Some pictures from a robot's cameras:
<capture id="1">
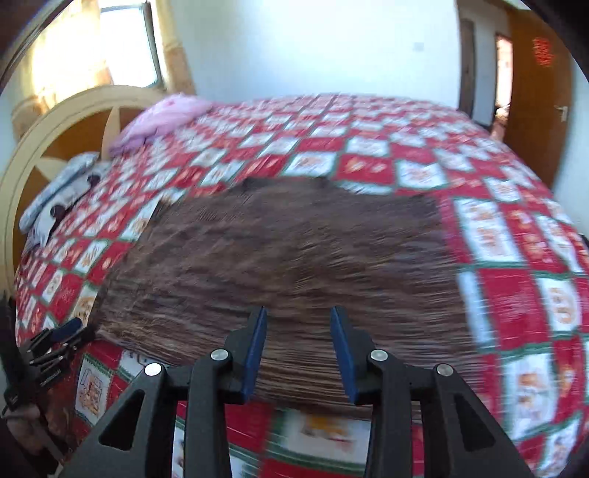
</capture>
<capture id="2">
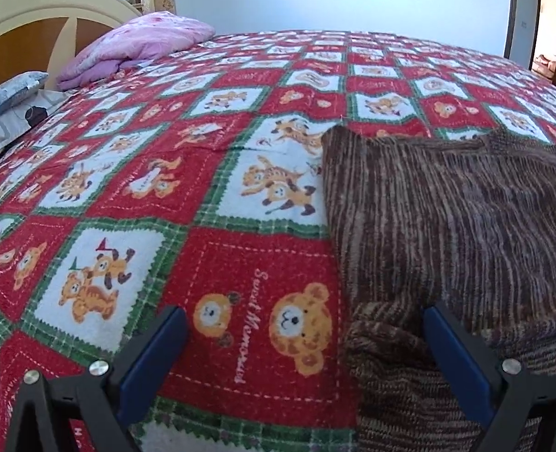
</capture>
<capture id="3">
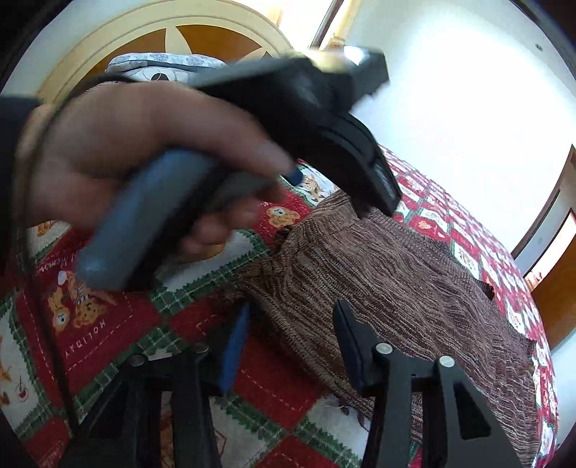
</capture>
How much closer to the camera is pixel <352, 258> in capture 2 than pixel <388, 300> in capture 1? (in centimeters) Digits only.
5.2
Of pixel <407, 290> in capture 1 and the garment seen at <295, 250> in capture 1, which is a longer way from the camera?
garment seen at <295, 250> in capture 1
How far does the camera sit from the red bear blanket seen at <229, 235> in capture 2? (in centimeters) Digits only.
15.1
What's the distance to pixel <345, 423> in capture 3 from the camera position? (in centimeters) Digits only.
8.6
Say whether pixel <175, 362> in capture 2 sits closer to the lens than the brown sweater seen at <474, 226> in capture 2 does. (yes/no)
Yes.
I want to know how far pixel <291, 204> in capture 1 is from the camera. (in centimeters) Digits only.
28.2
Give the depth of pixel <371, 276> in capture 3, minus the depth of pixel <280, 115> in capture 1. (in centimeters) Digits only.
-53.0
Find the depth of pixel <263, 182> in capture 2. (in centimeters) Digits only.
18.5
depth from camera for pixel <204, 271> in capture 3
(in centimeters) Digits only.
13.0
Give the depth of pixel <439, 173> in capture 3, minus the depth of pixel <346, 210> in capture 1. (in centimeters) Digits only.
140.4
